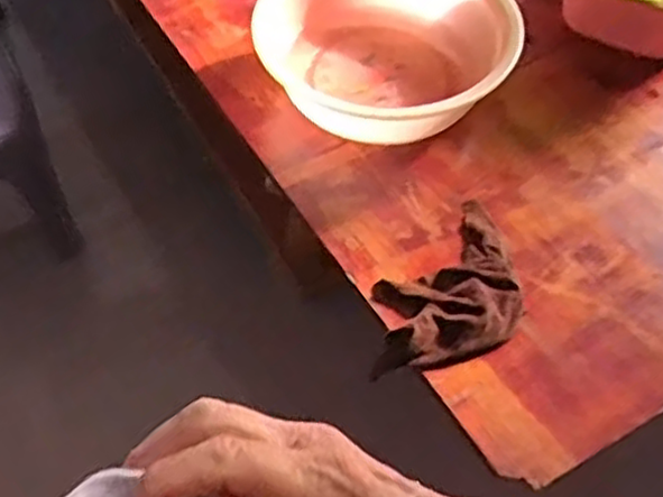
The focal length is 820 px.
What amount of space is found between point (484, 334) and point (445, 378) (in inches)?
2.38

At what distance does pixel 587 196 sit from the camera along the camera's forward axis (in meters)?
0.983

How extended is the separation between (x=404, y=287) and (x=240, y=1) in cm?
54.4

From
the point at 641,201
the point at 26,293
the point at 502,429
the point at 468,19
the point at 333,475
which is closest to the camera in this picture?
the point at 333,475

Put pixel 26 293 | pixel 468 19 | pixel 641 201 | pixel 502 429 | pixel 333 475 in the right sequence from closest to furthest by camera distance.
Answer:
1. pixel 333 475
2. pixel 502 429
3. pixel 641 201
4. pixel 468 19
5. pixel 26 293

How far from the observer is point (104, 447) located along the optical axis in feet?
5.521

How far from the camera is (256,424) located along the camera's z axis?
0.291 m

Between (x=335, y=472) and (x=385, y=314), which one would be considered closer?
(x=335, y=472)

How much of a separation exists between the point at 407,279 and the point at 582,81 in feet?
1.184

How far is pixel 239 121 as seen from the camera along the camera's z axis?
3.436 ft

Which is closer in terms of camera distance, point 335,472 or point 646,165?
point 335,472

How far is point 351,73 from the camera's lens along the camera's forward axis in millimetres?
1078

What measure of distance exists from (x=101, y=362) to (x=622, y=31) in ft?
3.949

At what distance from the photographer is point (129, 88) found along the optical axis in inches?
93.96

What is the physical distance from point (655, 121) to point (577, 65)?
12.0 cm

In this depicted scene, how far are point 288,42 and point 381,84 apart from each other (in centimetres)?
13.4

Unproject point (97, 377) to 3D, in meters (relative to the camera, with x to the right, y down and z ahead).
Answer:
(-0.503, 0.276, 1.719)

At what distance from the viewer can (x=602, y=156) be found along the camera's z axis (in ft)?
3.354

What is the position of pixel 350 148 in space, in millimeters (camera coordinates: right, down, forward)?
(23, -125, 1024)

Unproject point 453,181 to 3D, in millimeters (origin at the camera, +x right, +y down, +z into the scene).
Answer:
(147, -81, 997)

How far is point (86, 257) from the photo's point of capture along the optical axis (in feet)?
5.771

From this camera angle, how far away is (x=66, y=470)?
1638 mm

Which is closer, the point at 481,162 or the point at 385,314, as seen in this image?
the point at 385,314
